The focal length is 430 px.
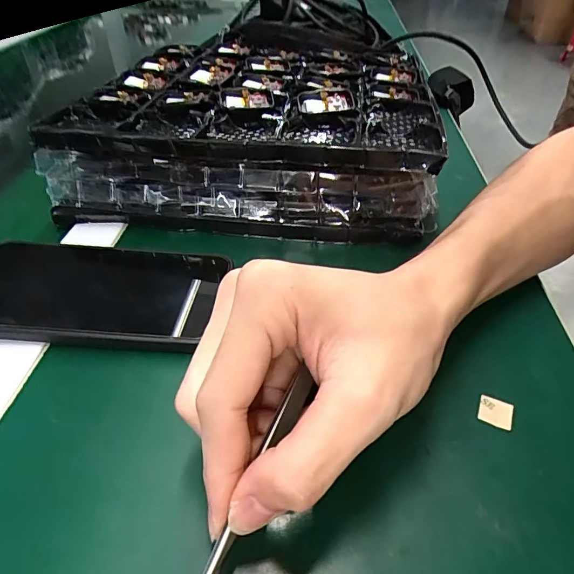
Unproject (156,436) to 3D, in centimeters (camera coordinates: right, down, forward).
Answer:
(-6.3, 7.2, 20.5)

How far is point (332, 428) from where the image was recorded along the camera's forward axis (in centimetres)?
14.4

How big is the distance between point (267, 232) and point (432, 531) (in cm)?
21.4

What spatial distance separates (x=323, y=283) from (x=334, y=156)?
0.132m

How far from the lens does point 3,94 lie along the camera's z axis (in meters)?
0.895

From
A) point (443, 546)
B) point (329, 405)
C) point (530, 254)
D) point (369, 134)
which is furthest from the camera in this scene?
point (369, 134)

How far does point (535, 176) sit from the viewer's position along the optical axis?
0.284 meters

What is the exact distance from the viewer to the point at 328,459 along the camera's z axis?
140 mm

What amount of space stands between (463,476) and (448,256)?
0.337ft

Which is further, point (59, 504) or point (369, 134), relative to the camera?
point (369, 134)

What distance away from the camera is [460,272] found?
207 millimetres

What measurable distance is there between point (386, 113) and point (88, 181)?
9.20 inches

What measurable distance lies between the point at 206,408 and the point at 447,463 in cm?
11.7

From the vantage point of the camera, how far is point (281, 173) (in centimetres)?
28.3

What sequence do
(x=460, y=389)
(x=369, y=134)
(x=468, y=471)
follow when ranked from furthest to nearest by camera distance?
(x=369, y=134) → (x=460, y=389) → (x=468, y=471)

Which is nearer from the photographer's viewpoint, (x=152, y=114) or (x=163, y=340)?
(x=163, y=340)

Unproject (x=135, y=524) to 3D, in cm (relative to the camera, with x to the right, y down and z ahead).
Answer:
(-6.3, 9.9, 17.7)

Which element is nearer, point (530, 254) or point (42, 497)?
point (42, 497)

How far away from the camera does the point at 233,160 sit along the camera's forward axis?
0.282 metres

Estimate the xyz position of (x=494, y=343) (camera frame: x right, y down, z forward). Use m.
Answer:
(0.124, 0.033, 0.253)

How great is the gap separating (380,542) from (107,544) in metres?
0.109

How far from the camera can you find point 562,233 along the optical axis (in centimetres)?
26.6

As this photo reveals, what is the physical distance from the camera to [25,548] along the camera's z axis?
16.8 cm
